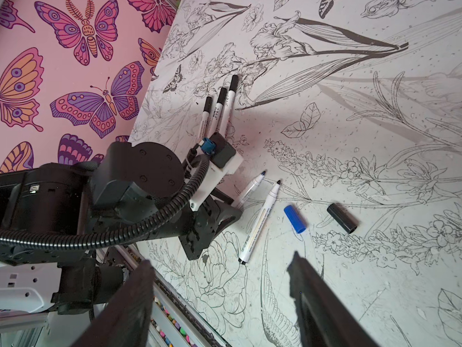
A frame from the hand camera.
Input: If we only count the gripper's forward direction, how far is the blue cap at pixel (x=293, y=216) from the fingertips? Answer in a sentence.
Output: The fingertips would come level with the blue cap at pixel (x=293, y=216) after a forward move of 0.175 meters.
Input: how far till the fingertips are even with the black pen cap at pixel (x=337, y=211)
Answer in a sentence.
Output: To be level with the black pen cap at pixel (x=337, y=211), the gripper must still advance 0.151 meters.
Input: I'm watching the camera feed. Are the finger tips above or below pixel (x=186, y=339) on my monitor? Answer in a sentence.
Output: The finger tips appear above pixel (x=186, y=339) in the image.
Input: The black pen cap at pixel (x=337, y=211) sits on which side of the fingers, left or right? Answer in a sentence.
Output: For alignment with the black pen cap at pixel (x=337, y=211), the direction of travel is right.
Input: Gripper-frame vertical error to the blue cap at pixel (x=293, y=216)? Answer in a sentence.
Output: For the arm to point straight at the blue cap at pixel (x=293, y=216), its up/down shift in the gripper's frame is 0.141 meters down.
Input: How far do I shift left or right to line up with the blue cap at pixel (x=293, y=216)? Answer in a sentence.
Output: Laterally, the blue cap at pixel (x=293, y=216) lies away from the gripper tips by 0.100 meters right.
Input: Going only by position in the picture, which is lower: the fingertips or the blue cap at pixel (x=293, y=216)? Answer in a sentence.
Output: In the picture, the fingertips appear lower than the blue cap at pixel (x=293, y=216).
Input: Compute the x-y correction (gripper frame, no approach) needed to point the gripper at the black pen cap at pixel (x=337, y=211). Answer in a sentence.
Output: The sideways and vertical offset from the gripper's axis to the black pen cap at pixel (x=337, y=211) is 0.142 meters right and 0.112 meters down.
